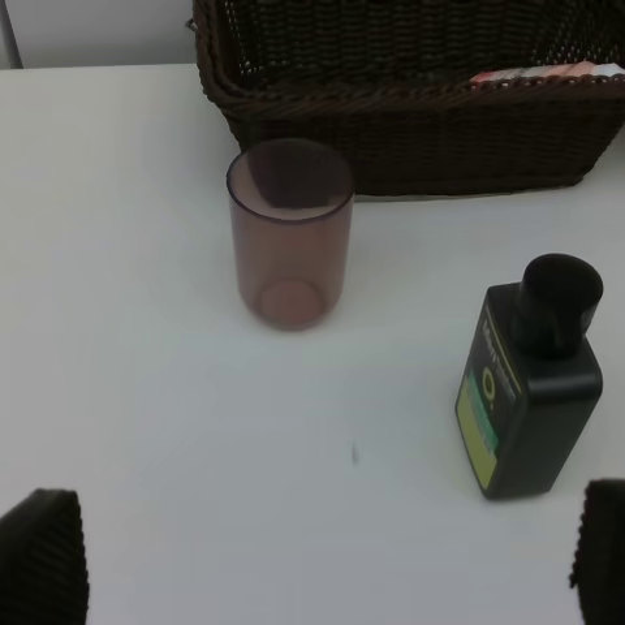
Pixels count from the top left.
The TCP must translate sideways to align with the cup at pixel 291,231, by 0.011 m left.
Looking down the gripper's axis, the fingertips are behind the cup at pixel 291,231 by 0.286 m.
